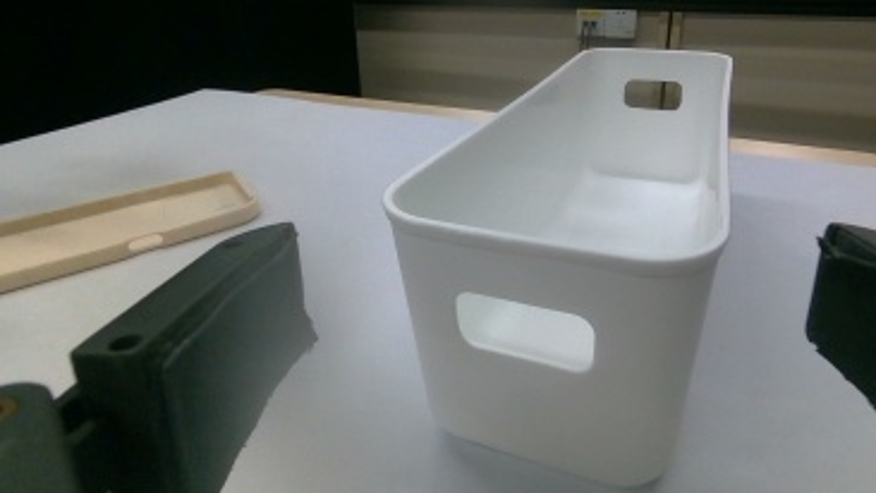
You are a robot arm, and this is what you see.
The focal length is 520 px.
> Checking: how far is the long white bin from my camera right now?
34.2 centimetres
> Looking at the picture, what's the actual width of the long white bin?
8.8 centimetres
